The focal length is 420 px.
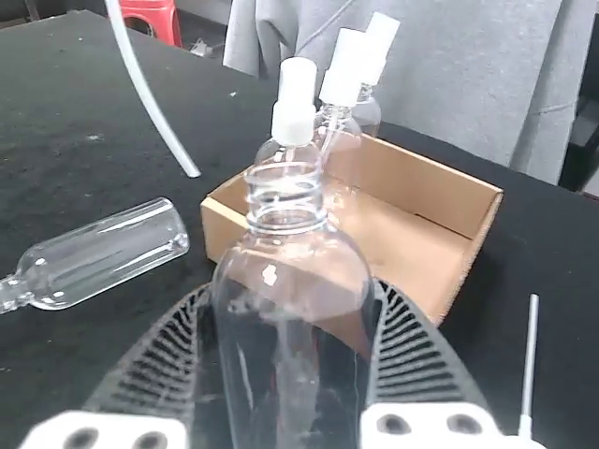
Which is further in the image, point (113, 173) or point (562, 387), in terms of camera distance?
point (113, 173)

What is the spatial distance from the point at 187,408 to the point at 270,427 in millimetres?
34

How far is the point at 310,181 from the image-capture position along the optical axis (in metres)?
0.104

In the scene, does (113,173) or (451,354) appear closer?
(451,354)

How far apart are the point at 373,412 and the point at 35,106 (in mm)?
463

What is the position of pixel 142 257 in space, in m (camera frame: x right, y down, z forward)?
(-0.100, 0.025, 0.282)

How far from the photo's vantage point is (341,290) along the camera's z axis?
0.106 metres

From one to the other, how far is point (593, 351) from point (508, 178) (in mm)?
170

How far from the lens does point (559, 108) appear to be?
1.866 ft

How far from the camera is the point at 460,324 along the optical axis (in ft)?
0.875

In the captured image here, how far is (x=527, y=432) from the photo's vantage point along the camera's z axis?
22.0 cm

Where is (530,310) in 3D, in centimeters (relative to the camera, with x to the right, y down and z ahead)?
(15.3, 5.8, 27.7)

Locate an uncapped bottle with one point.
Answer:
[94,251]

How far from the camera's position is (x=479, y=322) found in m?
0.268

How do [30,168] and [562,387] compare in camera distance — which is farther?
[30,168]

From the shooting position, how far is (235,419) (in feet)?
0.378

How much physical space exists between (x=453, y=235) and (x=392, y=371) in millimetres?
257

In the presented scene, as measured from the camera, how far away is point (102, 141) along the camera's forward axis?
38.7 cm
